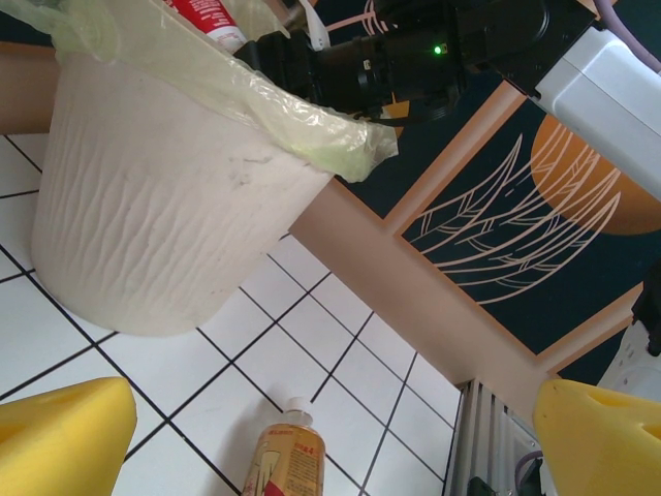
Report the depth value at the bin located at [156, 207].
around 30.7 cm
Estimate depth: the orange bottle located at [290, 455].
around 35.2 cm
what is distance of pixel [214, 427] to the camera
around 39.6 cm
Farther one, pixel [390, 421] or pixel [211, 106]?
pixel [390, 421]
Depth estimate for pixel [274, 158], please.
around 29.0 cm
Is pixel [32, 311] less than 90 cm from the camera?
yep
